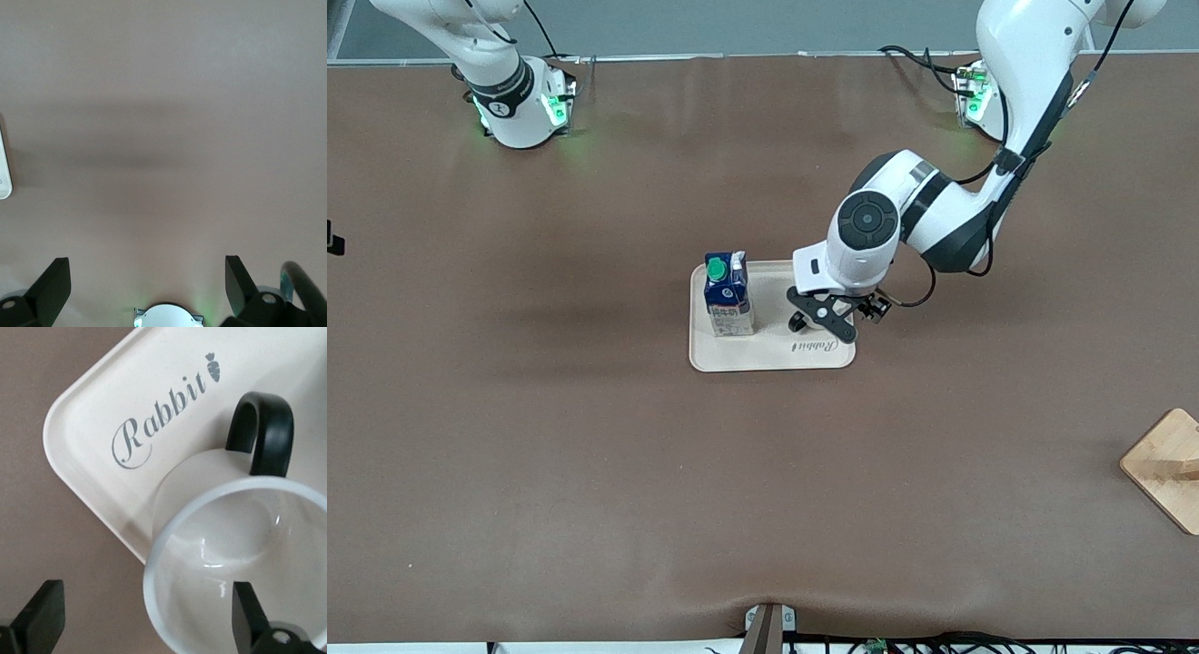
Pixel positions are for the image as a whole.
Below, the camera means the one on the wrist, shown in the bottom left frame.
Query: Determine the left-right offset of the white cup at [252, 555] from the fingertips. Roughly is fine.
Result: That's 7 centimeters to the right.
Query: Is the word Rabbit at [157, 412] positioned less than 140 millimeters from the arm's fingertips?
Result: Yep
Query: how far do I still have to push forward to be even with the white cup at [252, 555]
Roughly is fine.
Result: Around 8 centimeters to go.
